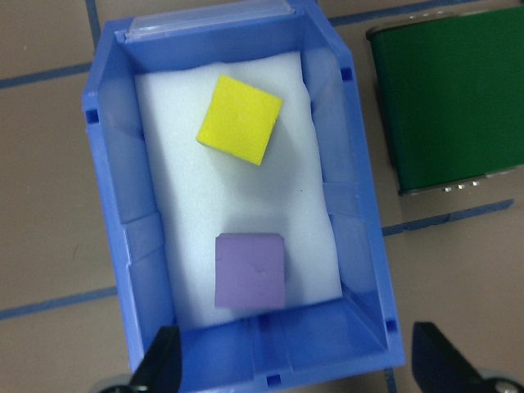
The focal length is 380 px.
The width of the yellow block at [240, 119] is 2.3 inches.
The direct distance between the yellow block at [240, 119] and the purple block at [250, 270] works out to 5.2 inches.
